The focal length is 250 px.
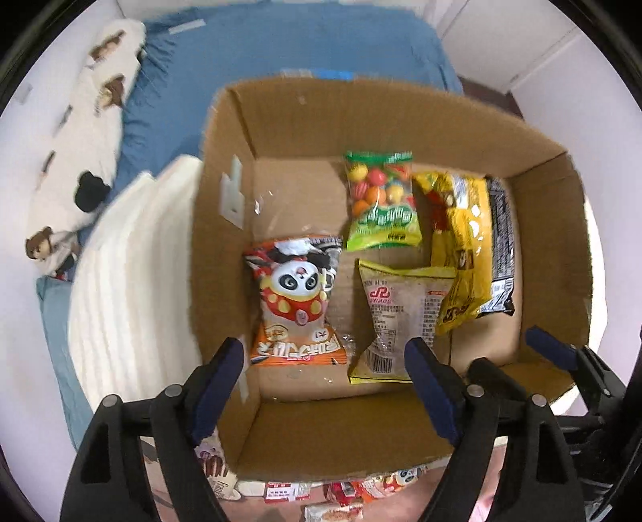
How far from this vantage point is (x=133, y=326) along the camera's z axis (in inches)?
7.31

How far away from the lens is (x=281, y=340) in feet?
0.56

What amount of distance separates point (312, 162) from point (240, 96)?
0.09 metres

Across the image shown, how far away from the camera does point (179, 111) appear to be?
48.1 cm

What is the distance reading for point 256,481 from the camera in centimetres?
9.7

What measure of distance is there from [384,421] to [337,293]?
0.348 ft

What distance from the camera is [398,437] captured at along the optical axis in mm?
129

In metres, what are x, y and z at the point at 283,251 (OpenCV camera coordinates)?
(-0.026, -0.017, 0.169)

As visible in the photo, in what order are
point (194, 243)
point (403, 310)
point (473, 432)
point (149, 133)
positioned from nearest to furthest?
1. point (473, 432)
2. point (194, 243)
3. point (403, 310)
4. point (149, 133)

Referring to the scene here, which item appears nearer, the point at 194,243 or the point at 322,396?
the point at 194,243

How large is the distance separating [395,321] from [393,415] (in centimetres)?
7.3

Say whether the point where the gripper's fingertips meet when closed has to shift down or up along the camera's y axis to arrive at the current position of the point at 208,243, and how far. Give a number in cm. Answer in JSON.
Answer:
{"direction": "up", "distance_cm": 5.2}

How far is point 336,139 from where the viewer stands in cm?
16.7

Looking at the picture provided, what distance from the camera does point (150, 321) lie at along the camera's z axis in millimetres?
185

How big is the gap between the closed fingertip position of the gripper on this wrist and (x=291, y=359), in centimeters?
5.2

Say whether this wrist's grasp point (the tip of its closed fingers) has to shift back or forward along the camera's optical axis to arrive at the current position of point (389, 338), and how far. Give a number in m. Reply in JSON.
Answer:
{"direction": "forward", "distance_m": 0.038}

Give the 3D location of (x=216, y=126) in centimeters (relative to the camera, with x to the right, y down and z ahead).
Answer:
(-5.9, -8.4, 11.1)

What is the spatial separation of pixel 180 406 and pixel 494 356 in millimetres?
268

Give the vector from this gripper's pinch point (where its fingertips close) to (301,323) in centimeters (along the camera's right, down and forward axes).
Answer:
(-1.4, -0.2, 3.9)

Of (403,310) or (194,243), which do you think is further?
(403,310)

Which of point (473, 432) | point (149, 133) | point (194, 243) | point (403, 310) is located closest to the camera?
point (473, 432)

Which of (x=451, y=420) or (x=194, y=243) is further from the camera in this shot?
(x=194, y=243)

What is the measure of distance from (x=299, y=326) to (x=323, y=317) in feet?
0.06

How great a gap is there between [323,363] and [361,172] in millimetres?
149

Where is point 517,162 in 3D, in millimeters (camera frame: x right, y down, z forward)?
(193, -111, 164)

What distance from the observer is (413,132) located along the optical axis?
0.15 metres

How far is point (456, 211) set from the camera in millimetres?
162
